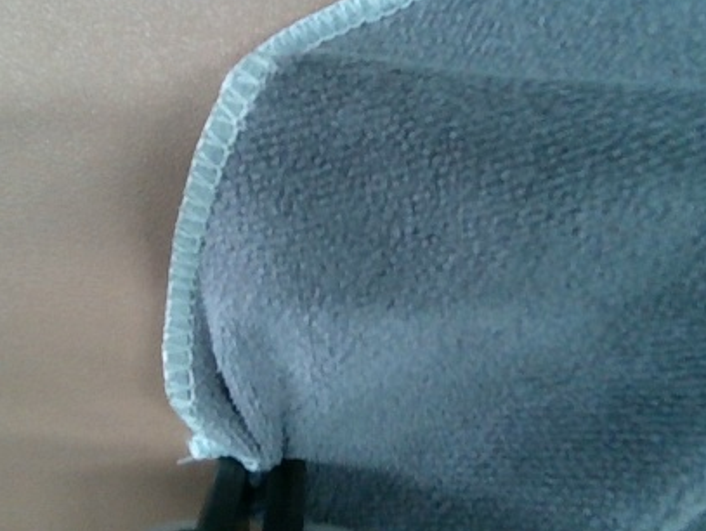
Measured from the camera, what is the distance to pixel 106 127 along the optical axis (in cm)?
13.3

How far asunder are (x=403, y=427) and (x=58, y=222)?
0.084 metres

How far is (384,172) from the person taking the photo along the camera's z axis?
134mm

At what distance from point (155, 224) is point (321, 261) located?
36 millimetres

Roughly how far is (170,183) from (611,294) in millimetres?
93

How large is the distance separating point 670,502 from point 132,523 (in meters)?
0.119

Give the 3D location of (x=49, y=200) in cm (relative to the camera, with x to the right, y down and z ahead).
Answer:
(-6.4, -1.4, 13.6)

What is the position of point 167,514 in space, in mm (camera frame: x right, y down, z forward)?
(-44, 59, 157)

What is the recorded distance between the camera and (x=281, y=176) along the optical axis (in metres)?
0.133

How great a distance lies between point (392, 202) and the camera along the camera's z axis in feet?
0.442

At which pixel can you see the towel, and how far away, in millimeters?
(529, 285), 139 millimeters

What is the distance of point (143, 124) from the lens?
133mm

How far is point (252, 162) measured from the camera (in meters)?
0.132

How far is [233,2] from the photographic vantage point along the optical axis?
12.9cm

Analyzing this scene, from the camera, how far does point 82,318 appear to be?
143mm
